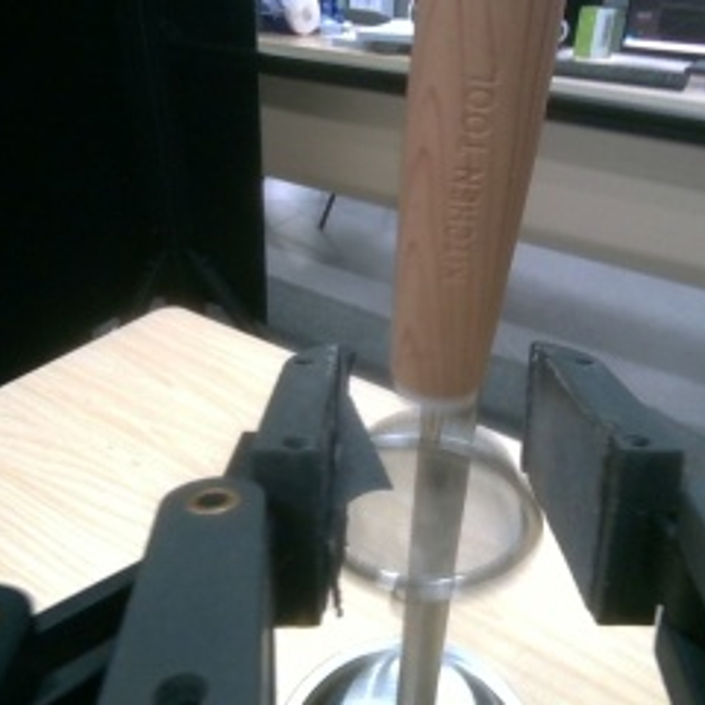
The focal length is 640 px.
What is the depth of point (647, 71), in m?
1.728
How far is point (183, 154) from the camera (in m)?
1.394
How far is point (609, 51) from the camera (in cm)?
211.7
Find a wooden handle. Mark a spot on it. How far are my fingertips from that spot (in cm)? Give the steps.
Where the fingertips would meet: pixel (428, 389), depth ≈ 11.2 cm
Wooden handle: pixel (486, 45), depth ≈ 8.0 cm
Ahead = object depth − fingertip depth = 8.0 − 11.2 = -3.2 cm
Right of the fingertips ≈ 0.5 cm
Down from the fingertips ≈ -4.5 cm
Total distance = √(ahead² + right² + down²) = √((-3.2)² + 0.5² + (-4.5)²) = 5.5 cm
